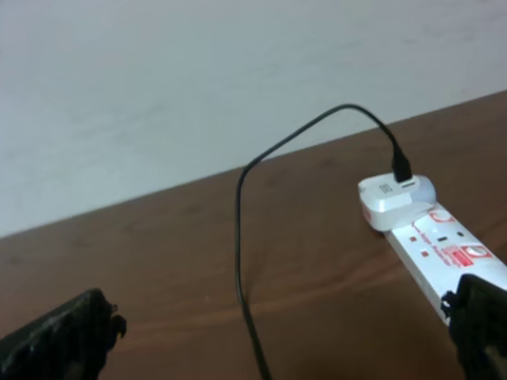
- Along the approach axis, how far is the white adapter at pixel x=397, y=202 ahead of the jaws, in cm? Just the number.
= 22.0
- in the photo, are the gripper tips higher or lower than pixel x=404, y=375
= higher
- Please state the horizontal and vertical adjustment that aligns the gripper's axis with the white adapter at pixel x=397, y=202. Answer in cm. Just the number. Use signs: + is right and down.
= (+11.8, +7.6)
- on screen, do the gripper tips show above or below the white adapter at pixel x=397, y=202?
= below
